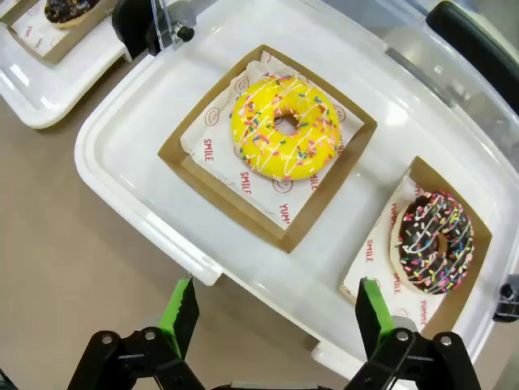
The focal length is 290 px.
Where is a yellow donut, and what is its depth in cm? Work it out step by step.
Position in the image: (281, 158)
Edge pixels: (246, 90), (323, 167)
Apparent size = √((323 − 246)² + (167 − 90)²) = 109 px
Physical size ≈ 9.1 cm
Depth = focal length × physical size / apparent size = 290 × 9.1 / 109 = 24.2 cm
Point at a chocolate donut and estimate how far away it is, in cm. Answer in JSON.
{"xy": [431, 251], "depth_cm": 22.1}
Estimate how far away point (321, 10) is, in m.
0.287
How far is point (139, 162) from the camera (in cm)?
24.3
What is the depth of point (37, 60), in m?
0.248
